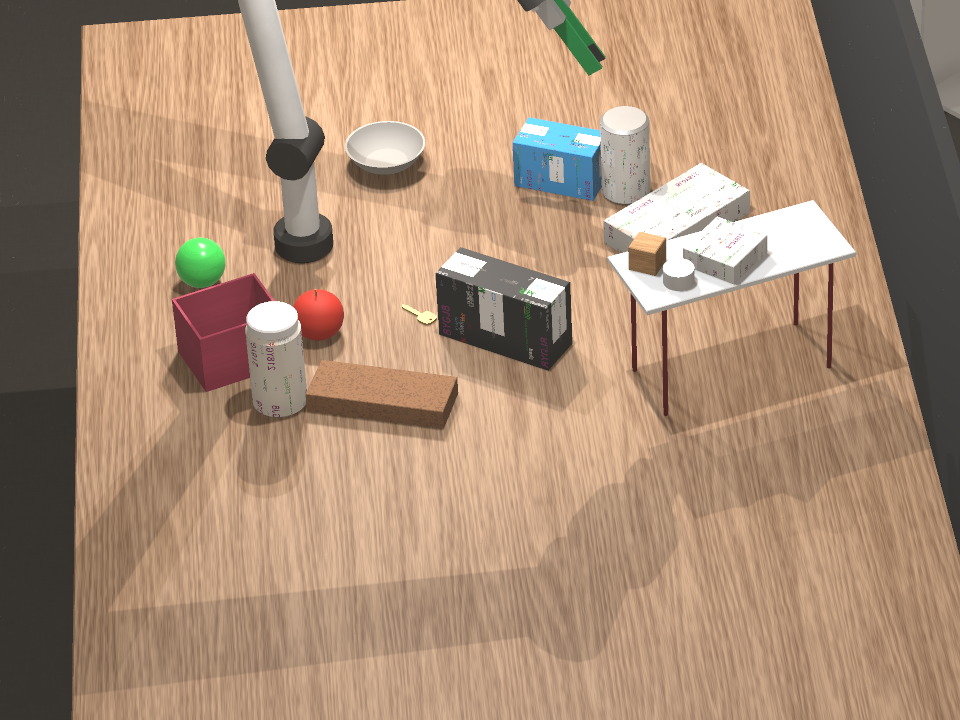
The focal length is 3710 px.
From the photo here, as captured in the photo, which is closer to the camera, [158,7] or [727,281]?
[727,281]

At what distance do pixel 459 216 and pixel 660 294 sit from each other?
1.741 ft

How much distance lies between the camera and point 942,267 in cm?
439.4

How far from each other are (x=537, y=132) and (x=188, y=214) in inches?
19.21

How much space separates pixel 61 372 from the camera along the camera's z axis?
227.34 inches

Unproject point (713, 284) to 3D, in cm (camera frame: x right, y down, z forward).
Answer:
(28.8, -9.3, 457.9)

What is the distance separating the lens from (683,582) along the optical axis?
14.517 feet

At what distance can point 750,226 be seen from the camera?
4.67 metres

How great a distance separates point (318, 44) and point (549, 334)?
836 mm

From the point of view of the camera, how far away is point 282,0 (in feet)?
21.59

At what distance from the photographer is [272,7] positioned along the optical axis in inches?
186.72

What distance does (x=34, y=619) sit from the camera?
5.33 m

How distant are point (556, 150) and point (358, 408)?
53.6cm

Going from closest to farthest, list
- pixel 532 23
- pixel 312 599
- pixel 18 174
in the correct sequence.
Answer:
pixel 312 599 < pixel 532 23 < pixel 18 174

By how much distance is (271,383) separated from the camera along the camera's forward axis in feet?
15.29

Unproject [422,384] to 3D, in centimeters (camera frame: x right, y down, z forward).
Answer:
(-7.3, 3.1, 469.6)

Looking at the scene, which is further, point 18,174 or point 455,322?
point 18,174
